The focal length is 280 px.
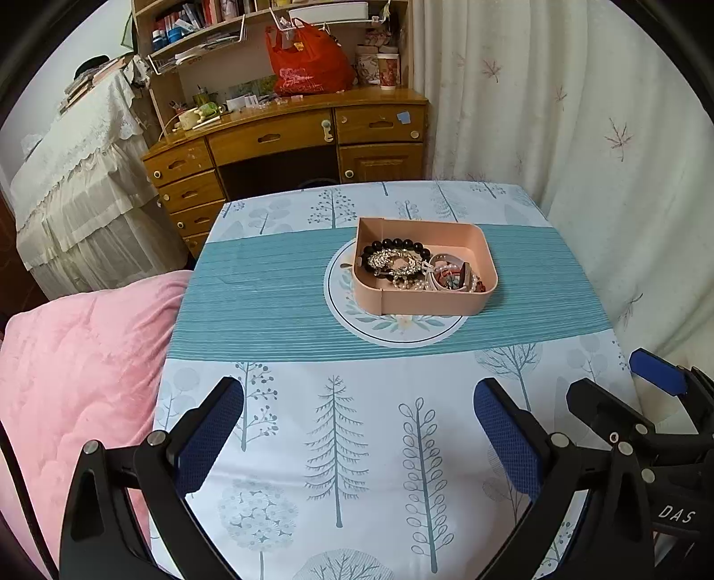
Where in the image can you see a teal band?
[267,304]

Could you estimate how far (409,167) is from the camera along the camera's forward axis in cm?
99.9

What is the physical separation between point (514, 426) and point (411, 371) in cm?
21.6

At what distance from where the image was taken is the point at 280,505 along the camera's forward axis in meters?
0.209

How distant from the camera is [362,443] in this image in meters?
0.245

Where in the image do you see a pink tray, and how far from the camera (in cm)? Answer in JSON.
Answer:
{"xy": [424, 304], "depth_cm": 31.1}

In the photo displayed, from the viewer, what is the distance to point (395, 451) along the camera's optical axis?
23.8cm

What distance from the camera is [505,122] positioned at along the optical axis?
49.6 centimetres

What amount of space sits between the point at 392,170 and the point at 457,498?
1082 mm

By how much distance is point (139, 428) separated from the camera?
1.248 feet

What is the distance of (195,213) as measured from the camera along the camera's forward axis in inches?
41.65

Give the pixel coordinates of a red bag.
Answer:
(308, 62)

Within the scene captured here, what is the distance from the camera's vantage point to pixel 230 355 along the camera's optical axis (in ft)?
1.022

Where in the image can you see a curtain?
(580,133)

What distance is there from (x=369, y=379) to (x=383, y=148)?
93.5 cm

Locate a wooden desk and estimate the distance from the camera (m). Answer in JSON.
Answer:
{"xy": [290, 138], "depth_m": 0.865}

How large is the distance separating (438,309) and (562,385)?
0.189 m

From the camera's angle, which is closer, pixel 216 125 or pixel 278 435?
pixel 278 435

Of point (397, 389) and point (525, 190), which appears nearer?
point (397, 389)

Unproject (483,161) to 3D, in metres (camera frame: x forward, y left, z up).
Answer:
(0.640, -0.360, 0.398)

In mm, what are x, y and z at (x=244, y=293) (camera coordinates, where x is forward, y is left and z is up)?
(368, 158, 13)

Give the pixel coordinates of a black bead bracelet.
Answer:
(393, 244)

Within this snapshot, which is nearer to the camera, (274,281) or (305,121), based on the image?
(274,281)
